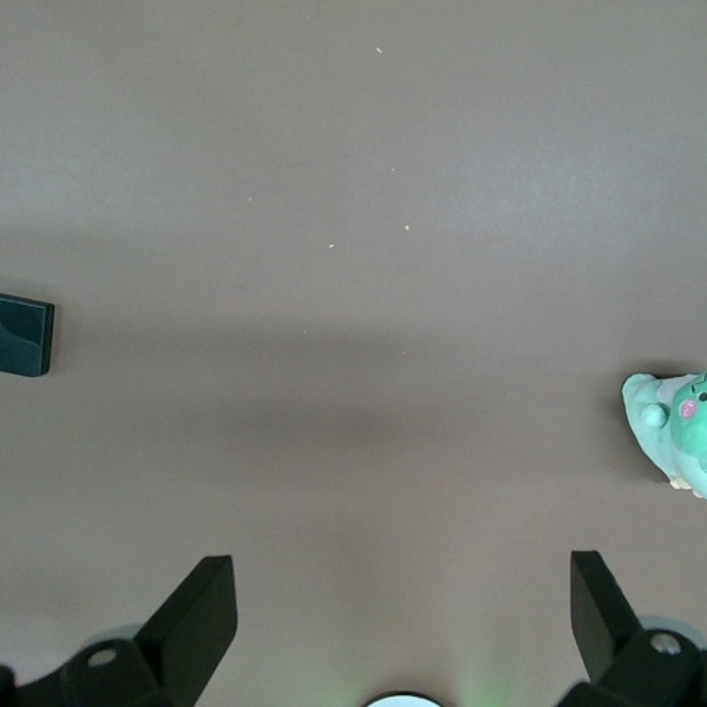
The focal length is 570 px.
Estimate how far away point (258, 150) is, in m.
0.593
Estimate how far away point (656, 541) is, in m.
0.660
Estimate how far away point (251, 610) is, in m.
0.689
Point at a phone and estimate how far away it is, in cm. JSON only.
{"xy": [15, 332], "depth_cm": 61.0}
